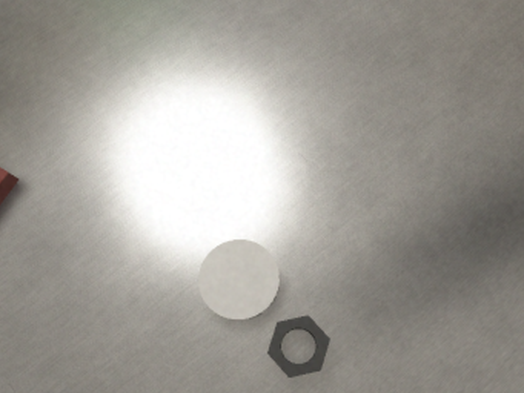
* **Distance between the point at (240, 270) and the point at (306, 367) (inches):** 3 inches
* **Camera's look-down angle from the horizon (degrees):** 72 deg
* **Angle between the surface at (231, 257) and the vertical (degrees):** 90 deg
